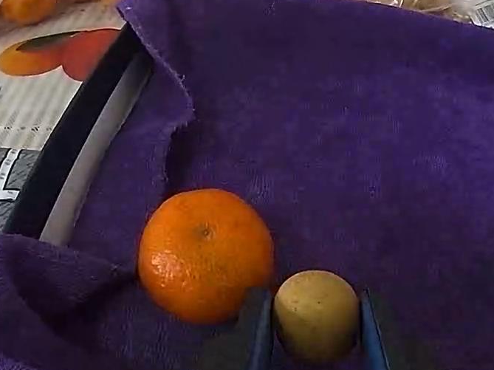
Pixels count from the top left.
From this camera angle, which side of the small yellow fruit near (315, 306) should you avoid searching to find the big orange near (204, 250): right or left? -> Right.
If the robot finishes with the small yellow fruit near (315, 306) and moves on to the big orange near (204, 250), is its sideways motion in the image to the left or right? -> Left.
